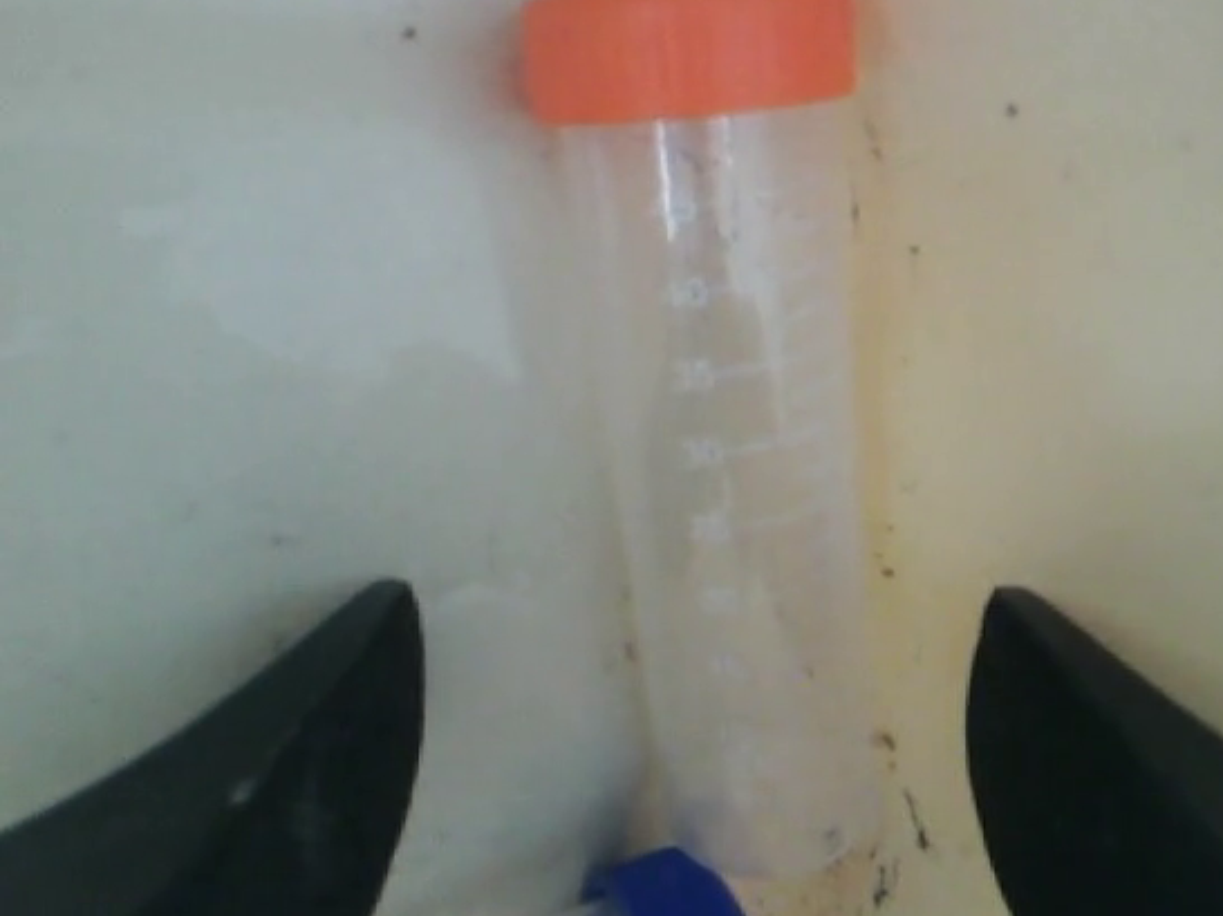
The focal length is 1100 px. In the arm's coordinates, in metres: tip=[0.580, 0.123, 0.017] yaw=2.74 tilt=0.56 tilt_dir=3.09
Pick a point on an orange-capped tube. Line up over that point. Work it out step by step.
Orange-capped tube: pixel (695, 95)
Going straight down, the gripper lands at: (644, 618)
Gap right in the picture ~ -0.006 m (as if seen from straight overhead; perspective puts the point's pixel right of the landing spot)
Gap up in the picture ~ 0.060 m
Picture right, in the arm's axes = (cos(yaw), sin(yaw)) = (cos(2.74), sin(2.74)) = (-0.920, 0.391)
Picture up, in the arm's axes = (-sin(yaw), cos(yaw)) = (-0.391, -0.920)
Move = gap right * picture right + gap up * picture up = -0.006 * (-0.920, 0.391) + 0.060 * (-0.391, -0.920) = (-0.018, -0.058) m
Goal = tip + move = (0.580, 0.123) + (-0.018, -0.058) = (0.562, 0.065) m
Distance to move = sqrt((-0.018)**2 + (-0.058)**2) = 0.061 m
Lined up before the move (within 0.02 m)? 0.061 >= 0.02, so no
